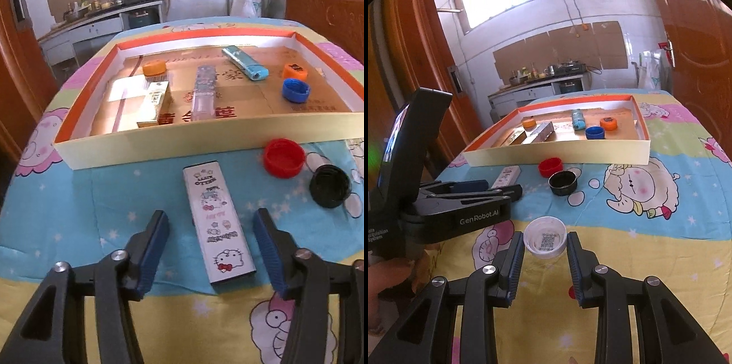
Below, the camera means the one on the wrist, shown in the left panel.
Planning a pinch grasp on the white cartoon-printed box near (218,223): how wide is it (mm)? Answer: approximately 25 millimeters
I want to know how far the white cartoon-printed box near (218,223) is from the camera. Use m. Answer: approximately 0.112 meters
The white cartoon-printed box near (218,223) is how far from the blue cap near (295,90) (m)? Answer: approximately 0.166 meters
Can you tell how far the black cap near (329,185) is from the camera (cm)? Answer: approximately 12.3 centimeters
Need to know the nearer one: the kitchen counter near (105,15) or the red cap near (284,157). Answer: the red cap
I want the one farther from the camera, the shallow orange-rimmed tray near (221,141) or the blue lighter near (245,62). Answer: the blue lighter
